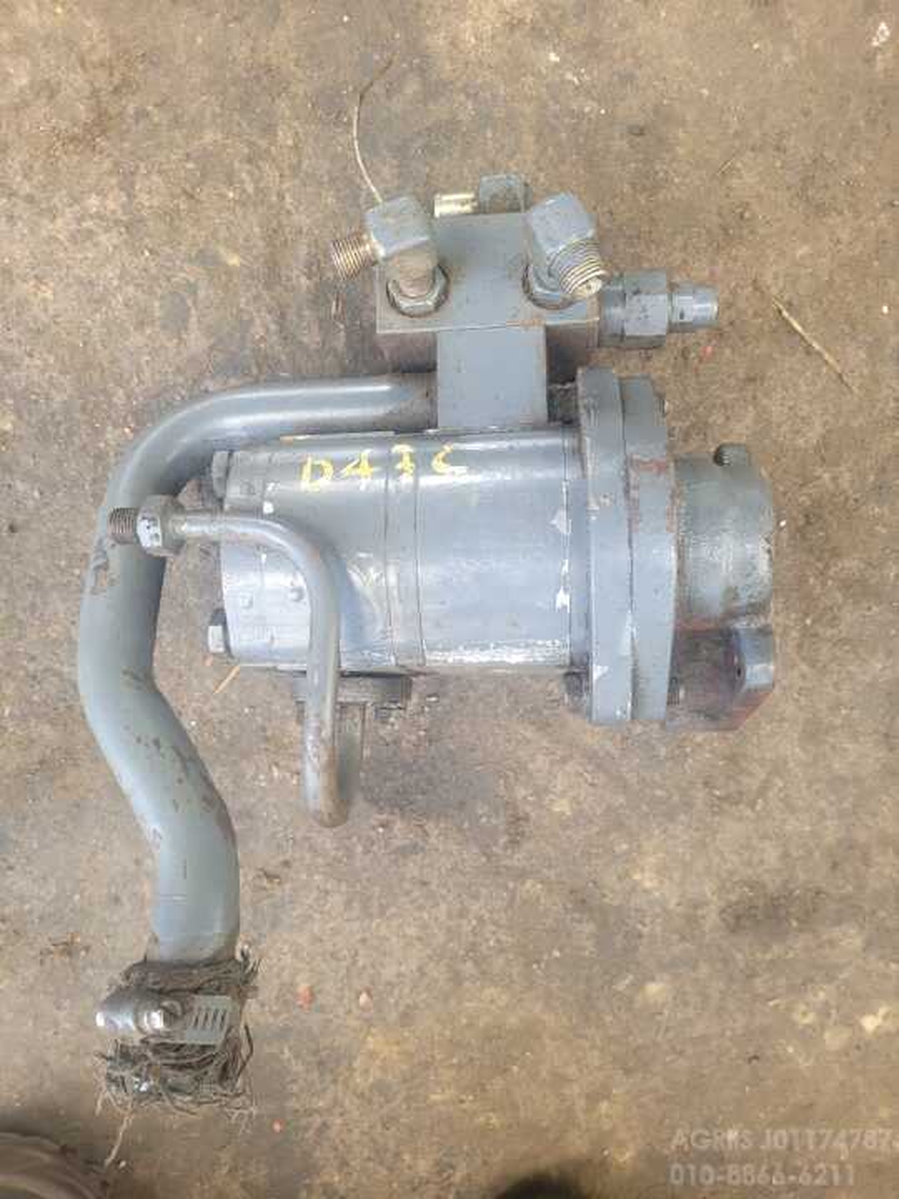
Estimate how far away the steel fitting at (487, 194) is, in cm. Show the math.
Edge pixels: (433, 199), (529, 191)
Actual size: about 4.3 cm
Size in pixels = sqrt((529 - 433)^2 + (199 - 191)^2) = 96 px
Focal length: about 900 px
Depth = focal length * actual size / size in pixels = 900 * 4.3 / 96 = 40.3 cm
